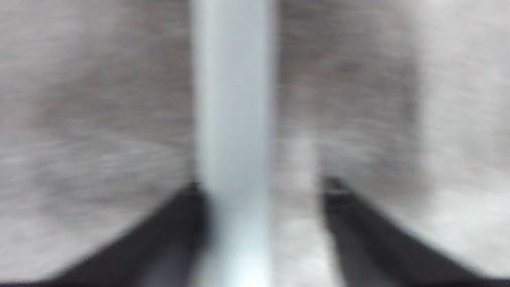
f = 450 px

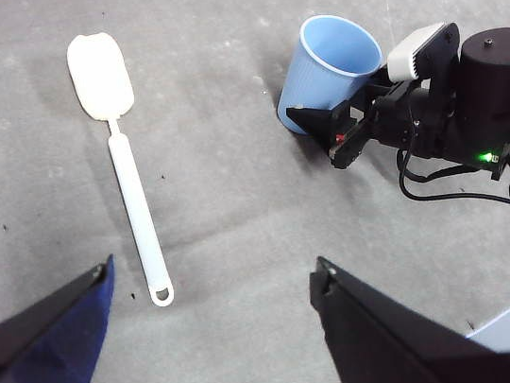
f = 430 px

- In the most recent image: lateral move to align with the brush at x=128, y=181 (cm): left: 8.0
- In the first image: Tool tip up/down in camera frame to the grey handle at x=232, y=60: up
